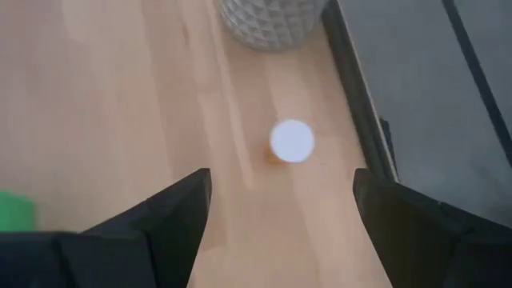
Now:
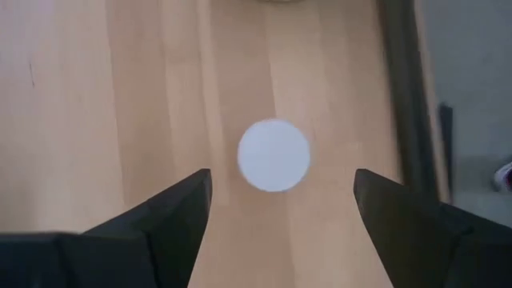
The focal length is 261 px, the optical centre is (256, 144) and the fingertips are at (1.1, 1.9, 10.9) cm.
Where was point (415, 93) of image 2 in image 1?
[364, 105]
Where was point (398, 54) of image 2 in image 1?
[350, 83]
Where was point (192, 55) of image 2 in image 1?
[217, 89]
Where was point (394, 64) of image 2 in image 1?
[348, 90]
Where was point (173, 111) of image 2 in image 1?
[207, 127]
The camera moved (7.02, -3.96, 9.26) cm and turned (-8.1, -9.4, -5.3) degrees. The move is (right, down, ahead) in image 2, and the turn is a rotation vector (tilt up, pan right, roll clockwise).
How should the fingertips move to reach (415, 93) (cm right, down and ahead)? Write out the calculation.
In image 1: (364, 105)
Lens distortion: small
Corrected for the turn = (364, 105) rotated by (8.1, 9.4, 5.3) degrees = (428, 74)
Disparity in y = 74 - 93 = -19 px
Pixels from centre = 74 - 144 = -70 px
Depth = (focal length * move down - pixels from centre * move ahead) / disparity = (261 * (-3.96) - (-70) * 9.26) / (-19) = (-1033.56 - (-648.2)) / (-19) = -385.36 / (-19) = 20.3 cm
Right of the camera: about 12.5 cm
Down from the camera: about -4.0 cm
From the fingertips = (right, down, depth) - fingertips = (12.5, -4.0, 20.3) - (1.1, 1.9, 10.9) = (11.4, -5.9, 9.4) cm
Would closing now pinch that exact spot? no
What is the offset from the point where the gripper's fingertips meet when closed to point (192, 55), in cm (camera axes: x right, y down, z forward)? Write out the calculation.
In image 1: (217, 89)
Lens distortion: small
Corrected for the turn = (217, 89) rotated by (8.1, 9.4, 5.3) degrees = (267, 48)
Disparity in x = 267 - 192 = 75 px
Pixels from centre = 267 - 256 = 11 px
Depth = (focal length * move right - pixels from centre * move ahead) / disparity = (261 * 7.02 - 11 * 9.26) / 75 = (1832.22 - 101.86) / 75 = 1730.36 / 75 = 23.1 cm
Right of the camera = (x - centre x) * depth / focal length = (192 - 256) * 23.1 / 261 = -5.7 cm
Down from the camera = (y - centre y) * depth / focal length = (55 - 144) * 23.1 / 261 = -7.9 cm
From the fingertips = (right, down, depth) - fingertips = (-5.7, -7.9, 23.1) - (1.1, 1.9, 10.9) = (-6.8, -9.8, 12.2) cm
Would closing now pinch that exact spot? no
